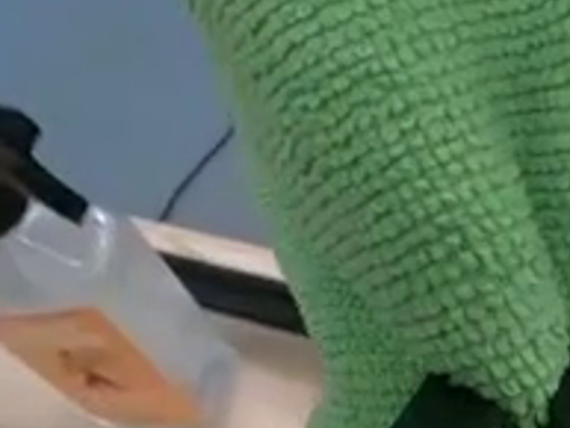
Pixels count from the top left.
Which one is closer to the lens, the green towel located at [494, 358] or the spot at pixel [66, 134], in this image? the green towel located at [494, 358]
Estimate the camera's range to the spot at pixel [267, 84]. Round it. 9 cm
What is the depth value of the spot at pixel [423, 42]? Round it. 9 cm
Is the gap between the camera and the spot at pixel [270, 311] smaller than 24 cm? nope
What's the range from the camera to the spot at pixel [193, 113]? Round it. 193 cm
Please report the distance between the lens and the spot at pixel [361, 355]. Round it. 10 cm
